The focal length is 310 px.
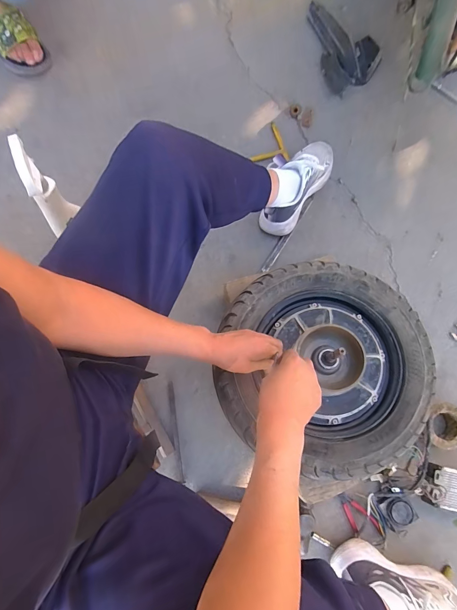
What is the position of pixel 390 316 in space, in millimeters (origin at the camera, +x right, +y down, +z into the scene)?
(297, 27, 574)

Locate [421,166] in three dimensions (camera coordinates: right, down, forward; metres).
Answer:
(0.521, -0.362, 0.893)

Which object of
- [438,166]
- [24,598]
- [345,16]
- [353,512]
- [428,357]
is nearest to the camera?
[24,598]

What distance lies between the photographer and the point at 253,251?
2.597 ft

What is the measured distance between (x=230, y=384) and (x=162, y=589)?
29.2cm

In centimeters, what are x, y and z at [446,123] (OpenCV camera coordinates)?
(59.4, -48.3, 91.7)

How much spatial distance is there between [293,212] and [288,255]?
100 millimetres

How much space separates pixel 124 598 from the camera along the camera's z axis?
0.947 ft

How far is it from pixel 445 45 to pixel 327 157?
10.47 inches

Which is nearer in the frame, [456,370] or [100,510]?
[100,510]

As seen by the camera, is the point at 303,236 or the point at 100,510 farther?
the point at 303,236

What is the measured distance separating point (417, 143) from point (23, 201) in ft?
3.384

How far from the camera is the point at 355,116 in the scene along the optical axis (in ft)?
3.062

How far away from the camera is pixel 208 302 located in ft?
2.412

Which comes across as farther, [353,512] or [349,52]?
[349,52]

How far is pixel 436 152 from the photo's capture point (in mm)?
898

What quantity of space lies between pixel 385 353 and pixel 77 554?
1.806 feet

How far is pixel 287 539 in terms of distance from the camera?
0.831 ft

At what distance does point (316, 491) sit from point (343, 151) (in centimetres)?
85.3

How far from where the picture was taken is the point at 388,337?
0.567 meters

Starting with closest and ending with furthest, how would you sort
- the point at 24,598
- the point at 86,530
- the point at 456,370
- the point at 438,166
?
the point at 24,598 → the point at 86,530 → the point at 456,370 → the point at 438,166

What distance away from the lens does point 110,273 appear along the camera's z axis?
424 mm

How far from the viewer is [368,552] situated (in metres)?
0.564
